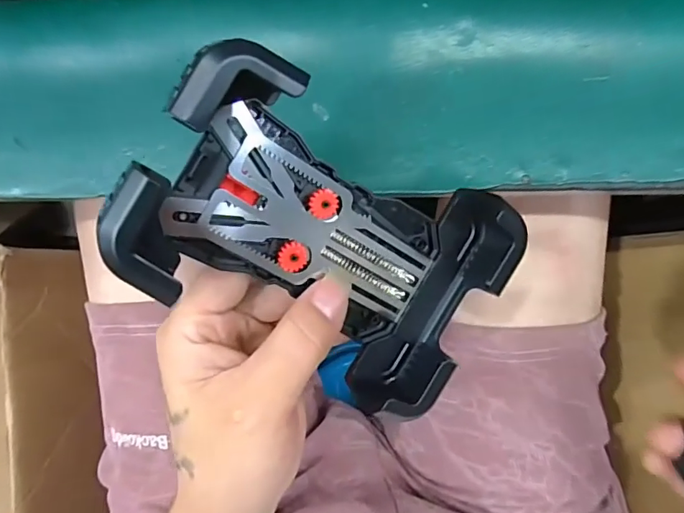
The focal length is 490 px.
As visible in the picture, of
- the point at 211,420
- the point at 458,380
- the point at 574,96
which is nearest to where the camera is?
the point at 211,420

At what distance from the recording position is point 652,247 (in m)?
0.46

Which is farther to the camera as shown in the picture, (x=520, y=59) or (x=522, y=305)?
(x=522, y=305)

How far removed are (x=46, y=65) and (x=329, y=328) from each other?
0.22m

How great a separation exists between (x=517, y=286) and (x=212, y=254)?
21.1 cm

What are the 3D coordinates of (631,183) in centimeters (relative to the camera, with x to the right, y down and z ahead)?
(13.6, -3.5, 24.2)

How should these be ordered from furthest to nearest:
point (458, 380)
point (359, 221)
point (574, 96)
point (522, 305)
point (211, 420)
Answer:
point (458, 380), point (522, 305), point (574, 96), point (359, 221), point (211, 420)

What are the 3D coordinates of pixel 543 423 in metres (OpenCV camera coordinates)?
(0.128, 0.107, 0.335)

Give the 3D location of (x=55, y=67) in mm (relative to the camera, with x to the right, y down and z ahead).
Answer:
(-161, -106, 260)

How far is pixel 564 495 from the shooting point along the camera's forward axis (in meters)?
0.34

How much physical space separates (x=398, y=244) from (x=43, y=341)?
428mm

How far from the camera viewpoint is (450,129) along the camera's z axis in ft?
0.81

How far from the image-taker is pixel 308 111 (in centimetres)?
25.1

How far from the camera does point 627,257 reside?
47.8cm

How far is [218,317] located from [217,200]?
0.156 feet

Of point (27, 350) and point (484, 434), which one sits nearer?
point (484, 434)

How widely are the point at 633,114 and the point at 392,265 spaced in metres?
0.14

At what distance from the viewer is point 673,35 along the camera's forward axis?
0.25 meters

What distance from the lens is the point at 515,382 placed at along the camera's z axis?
328 millimetres

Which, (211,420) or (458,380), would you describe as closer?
(211,420)

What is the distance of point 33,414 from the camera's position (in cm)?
45.9

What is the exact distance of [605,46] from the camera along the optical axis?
0.24 metres

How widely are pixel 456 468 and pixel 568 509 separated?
7.1cm
